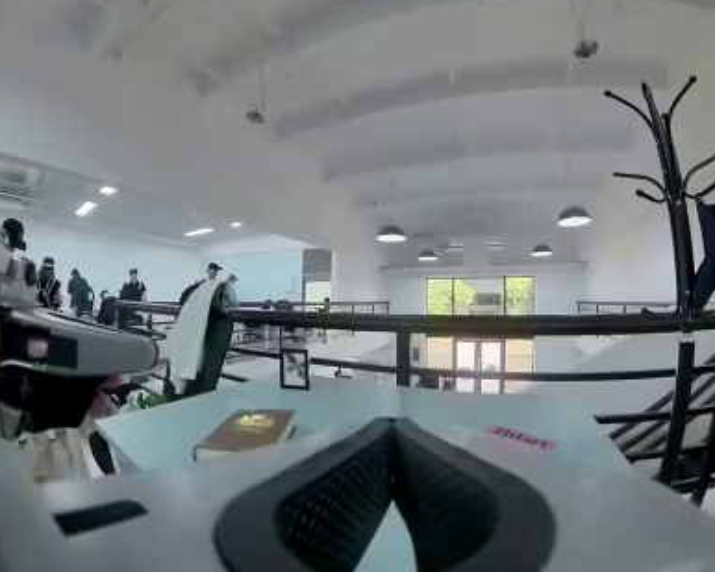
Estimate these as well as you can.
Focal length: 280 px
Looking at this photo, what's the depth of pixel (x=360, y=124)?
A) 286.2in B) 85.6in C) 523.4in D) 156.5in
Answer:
D
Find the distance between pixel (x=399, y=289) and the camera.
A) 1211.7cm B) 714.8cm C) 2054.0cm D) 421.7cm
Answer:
B
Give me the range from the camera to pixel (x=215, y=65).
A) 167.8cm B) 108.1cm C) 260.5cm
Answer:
C
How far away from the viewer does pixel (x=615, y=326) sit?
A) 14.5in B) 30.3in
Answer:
B
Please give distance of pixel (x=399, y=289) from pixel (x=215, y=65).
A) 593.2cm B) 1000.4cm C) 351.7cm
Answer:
A
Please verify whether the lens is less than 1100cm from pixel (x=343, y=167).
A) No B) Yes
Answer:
B
